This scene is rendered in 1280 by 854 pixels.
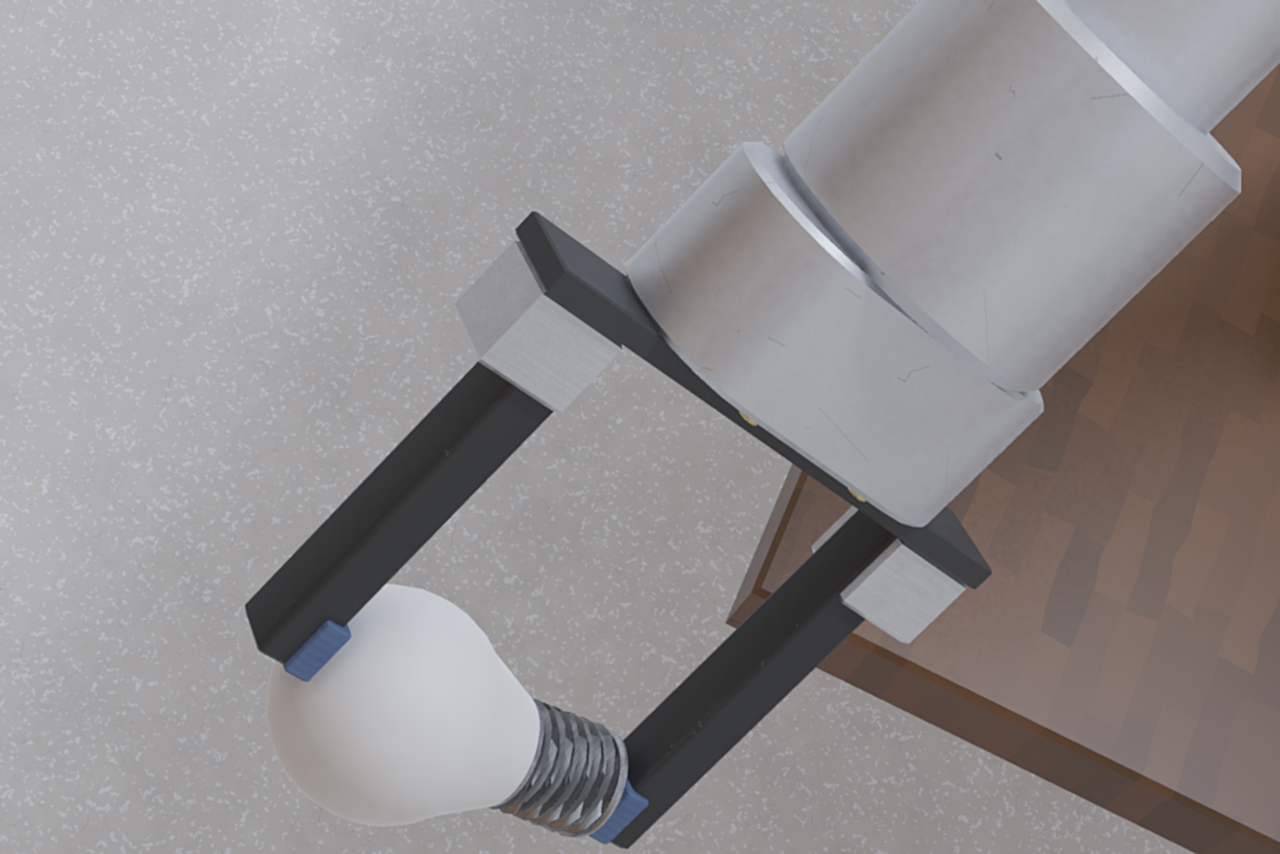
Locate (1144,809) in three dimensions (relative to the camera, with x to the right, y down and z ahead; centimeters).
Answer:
(14.7, 11.2, 84.9)

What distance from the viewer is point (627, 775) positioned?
63.6cm

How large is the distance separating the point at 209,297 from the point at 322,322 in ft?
0.208

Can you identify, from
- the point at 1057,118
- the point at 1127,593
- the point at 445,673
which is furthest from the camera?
the point at 1127,593

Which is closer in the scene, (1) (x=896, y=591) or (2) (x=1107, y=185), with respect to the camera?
(2) (x=1107, y=185)

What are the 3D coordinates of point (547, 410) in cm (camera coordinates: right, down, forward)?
(-1.8, -0.3, 56.5)

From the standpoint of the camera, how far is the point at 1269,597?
0.870 metres

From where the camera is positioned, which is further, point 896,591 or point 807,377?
point 896,591

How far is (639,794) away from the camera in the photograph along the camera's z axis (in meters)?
0.633

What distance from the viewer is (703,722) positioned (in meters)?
0.628

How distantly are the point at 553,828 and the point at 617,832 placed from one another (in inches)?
0.59

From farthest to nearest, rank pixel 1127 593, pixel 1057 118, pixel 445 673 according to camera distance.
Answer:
pixel 1127 593 > pixel 445 673 > pixel 1057 118

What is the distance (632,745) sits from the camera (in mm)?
639

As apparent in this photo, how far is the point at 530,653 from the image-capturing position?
5.152 ft

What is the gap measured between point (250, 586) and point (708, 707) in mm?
943

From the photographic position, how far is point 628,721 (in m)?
1.570

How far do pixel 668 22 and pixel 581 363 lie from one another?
121.9 centimetres

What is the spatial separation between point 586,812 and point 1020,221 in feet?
0.557

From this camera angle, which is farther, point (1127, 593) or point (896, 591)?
point (1127, 593)

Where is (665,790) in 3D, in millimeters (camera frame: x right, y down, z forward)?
(6, 79, 635)

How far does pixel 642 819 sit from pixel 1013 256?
6.51 inches

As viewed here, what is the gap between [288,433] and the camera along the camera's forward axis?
5.200 ft

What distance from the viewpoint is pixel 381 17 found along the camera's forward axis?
5.592 feet
